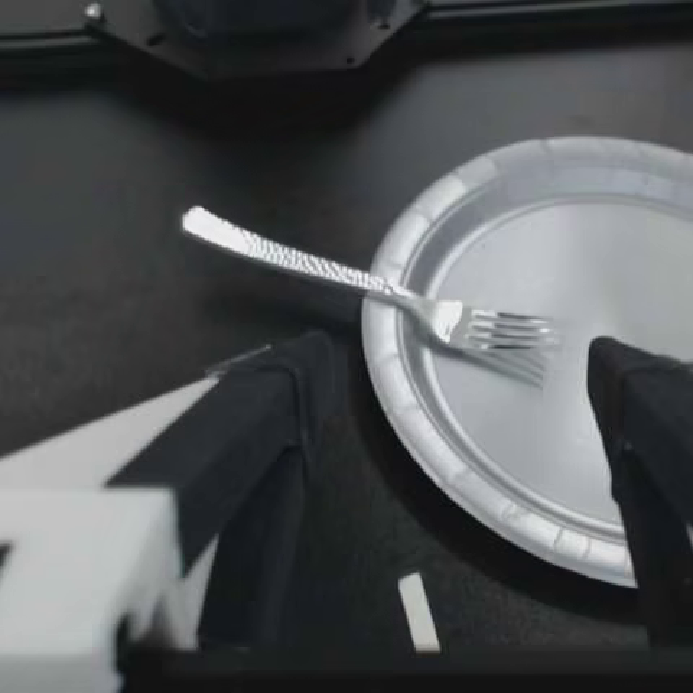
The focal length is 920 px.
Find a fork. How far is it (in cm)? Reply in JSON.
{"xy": [482, 332], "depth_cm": 43.2}
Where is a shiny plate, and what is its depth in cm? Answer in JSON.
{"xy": [643, 244], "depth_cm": 48.6}
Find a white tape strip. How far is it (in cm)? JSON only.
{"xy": [412, 591], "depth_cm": 35.4}
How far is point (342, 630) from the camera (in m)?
0.342
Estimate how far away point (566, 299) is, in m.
0.455
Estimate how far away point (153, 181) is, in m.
0.480
